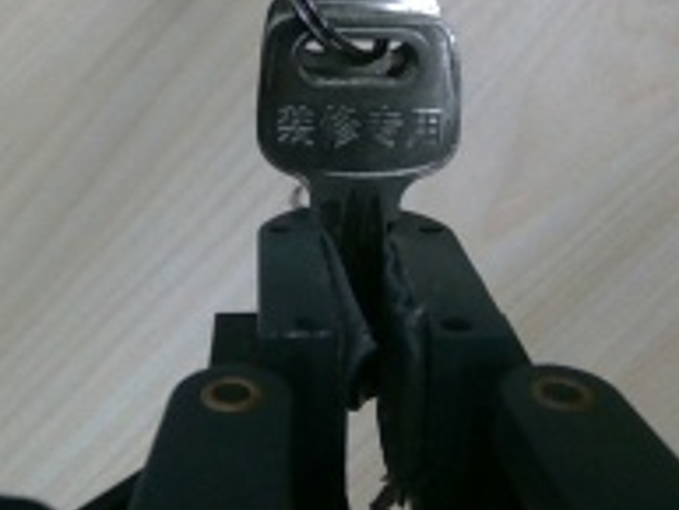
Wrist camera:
the spot at 568,170 distance from lens: 9.1 inches
the key at 357,103 z distance from camera: 4.3 inches
the spot at 399,43 vs the spot at 184,335 nearer: the spot at 399,43
depth difference (the spot at 582,96 farther than the spot at 378,110): 4.9 inches
estimated depth of the spot at 670,131: 9.0 inches
the spot at 434,233 to the key at 357,103 straight line: 0.9 inches
the spot at 378,110 → the spot at 399,43 length: 0.4 inches
